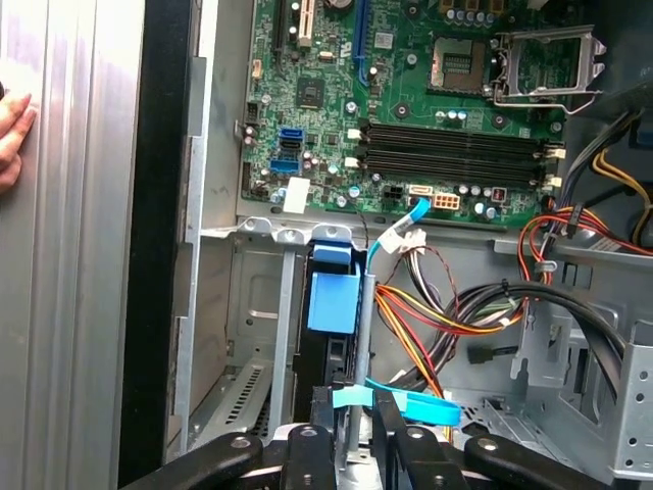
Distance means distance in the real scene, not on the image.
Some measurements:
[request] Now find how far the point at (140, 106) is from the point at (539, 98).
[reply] Around 0.276 m.
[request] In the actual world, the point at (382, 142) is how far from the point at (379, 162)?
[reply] Around 0.016 m.
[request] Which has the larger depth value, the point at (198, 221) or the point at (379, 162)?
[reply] The point at (379, 162).
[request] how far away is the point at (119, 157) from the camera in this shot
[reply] Around 0.337 m.
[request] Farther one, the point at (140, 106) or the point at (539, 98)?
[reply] The point at (539, 98).
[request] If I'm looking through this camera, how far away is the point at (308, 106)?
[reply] Around 0.309 m.
